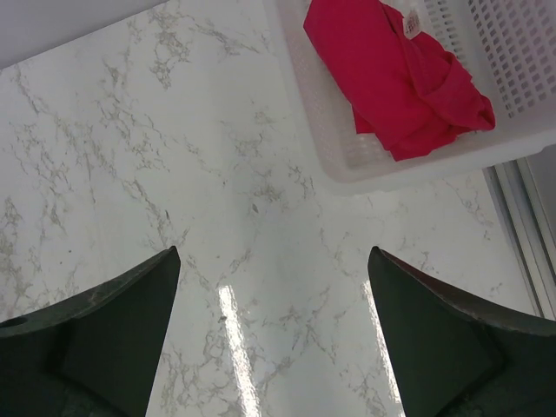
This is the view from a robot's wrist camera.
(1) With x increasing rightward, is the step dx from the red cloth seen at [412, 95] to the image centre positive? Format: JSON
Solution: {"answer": "no"}
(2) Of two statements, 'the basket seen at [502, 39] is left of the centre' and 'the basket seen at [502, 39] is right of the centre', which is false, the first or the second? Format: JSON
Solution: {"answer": "the first"}
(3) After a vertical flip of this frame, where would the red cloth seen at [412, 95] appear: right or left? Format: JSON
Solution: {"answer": "right"}
